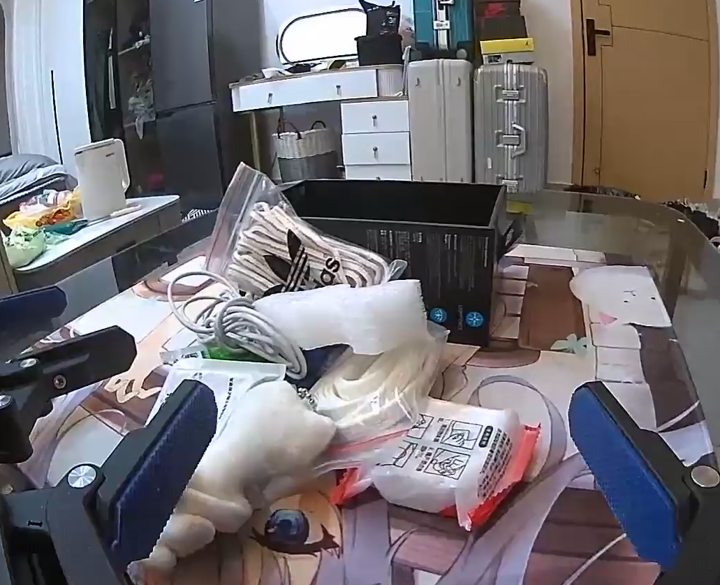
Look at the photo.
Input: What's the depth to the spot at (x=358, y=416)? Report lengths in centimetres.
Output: 16.4 centimetres
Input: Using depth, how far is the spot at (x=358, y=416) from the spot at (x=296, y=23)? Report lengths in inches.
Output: 105.2 inches
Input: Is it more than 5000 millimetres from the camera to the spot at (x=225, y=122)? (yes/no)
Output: no
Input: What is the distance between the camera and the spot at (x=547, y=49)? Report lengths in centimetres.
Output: 192.7 centimetres
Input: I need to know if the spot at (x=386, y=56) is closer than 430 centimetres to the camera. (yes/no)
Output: yes
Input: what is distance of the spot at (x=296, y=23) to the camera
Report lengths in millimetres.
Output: 2213 millimetres
